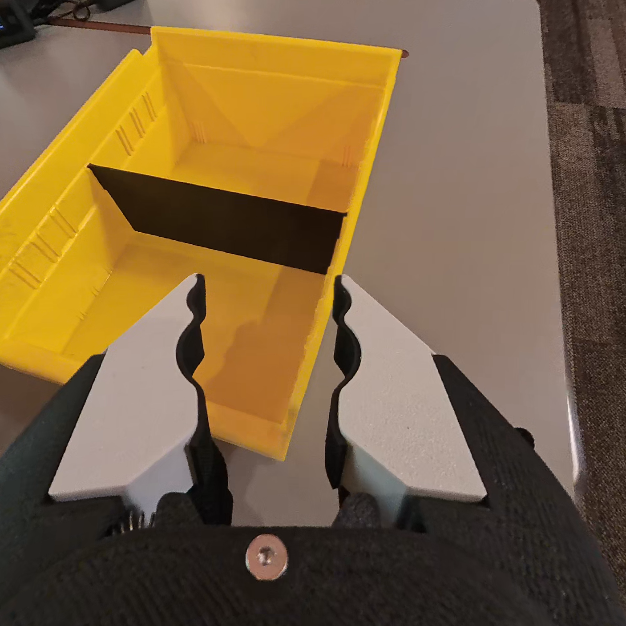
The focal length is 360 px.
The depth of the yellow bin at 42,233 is 22 centimeters.
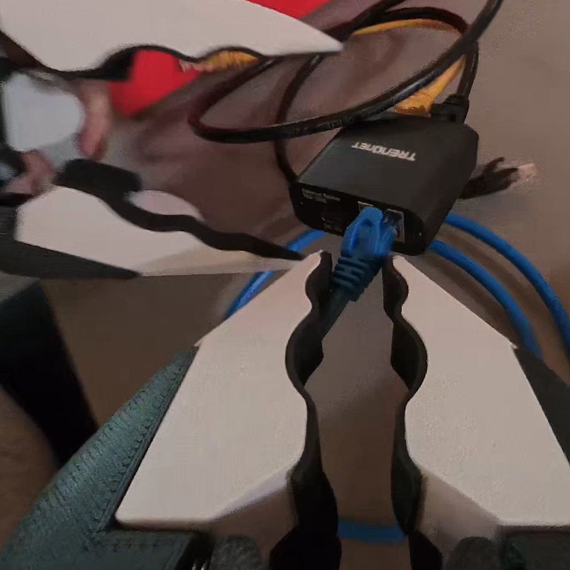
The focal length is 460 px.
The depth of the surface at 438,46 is 29 centimeters.
